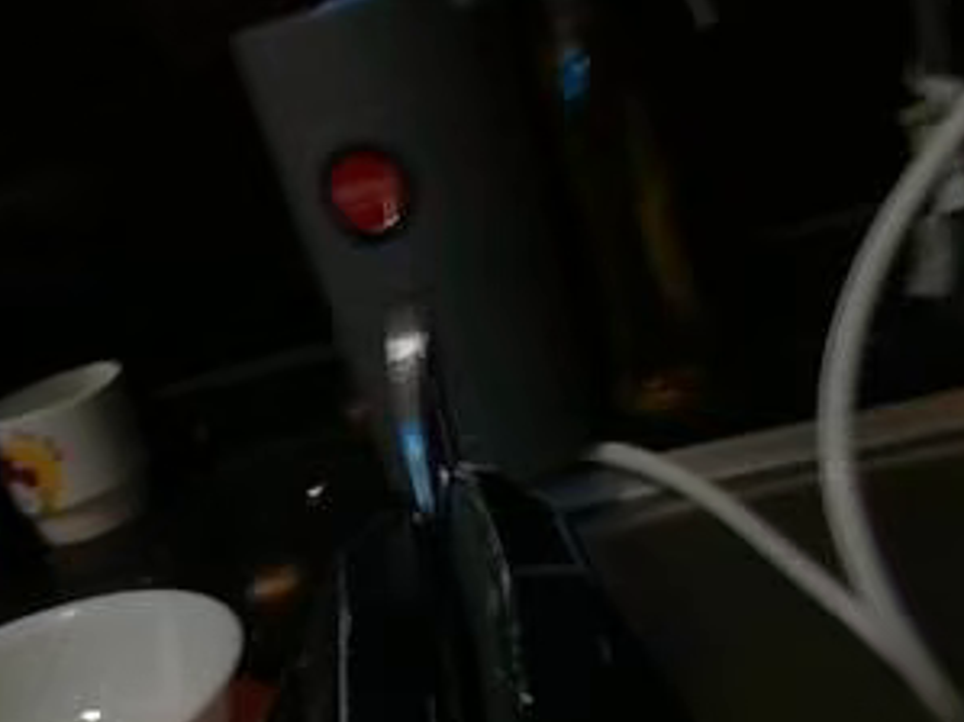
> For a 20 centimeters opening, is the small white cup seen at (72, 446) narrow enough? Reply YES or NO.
YES
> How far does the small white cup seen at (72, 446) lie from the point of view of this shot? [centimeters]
72.9 centimeters
